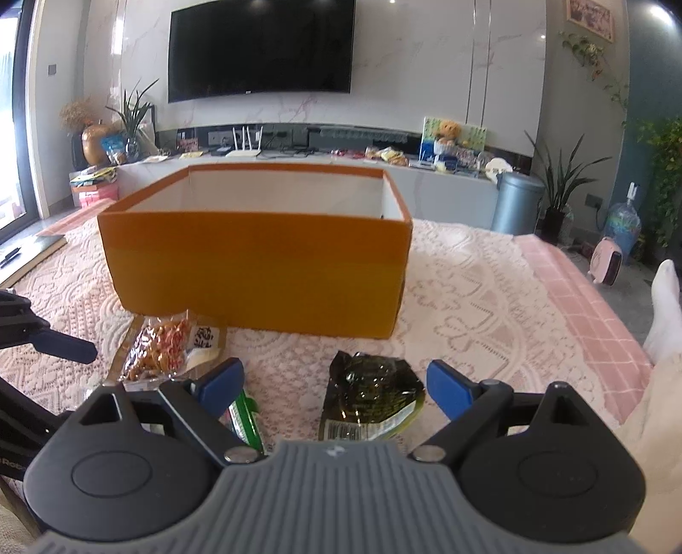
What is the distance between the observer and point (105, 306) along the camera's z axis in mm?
296

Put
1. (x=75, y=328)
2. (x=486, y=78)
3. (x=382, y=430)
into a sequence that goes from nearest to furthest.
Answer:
(x=382, y=430)
(x=75, y=328)
(x=486, y=78)

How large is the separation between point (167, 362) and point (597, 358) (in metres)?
0.429

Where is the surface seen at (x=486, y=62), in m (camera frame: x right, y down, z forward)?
(0.845, -1.290, 1.341)

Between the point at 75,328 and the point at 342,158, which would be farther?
the point at 342,158

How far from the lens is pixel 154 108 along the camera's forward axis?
1684 mm

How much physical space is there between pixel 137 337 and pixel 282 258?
152 mm

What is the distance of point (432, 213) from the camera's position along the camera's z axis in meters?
1.658

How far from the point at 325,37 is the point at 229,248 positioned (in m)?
1.704

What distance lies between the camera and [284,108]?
5.459 feet

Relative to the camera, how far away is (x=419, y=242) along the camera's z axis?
1.602 ft

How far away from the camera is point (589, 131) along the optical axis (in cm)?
140.0

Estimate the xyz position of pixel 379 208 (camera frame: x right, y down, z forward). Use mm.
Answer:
(56, -108, 427)

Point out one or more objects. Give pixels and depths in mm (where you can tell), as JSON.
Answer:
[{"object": "window", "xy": [10, 141]}, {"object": "long low console", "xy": [448, 187], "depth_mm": 1568}, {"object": "black television", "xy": [261, 49], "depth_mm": 1394}, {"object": "blue-grey bin", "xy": [516, 202], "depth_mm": 1360}]

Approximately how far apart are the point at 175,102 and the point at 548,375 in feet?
7.324

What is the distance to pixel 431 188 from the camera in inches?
62.54

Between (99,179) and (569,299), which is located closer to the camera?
(569,299)

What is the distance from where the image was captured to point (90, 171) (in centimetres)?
161.2
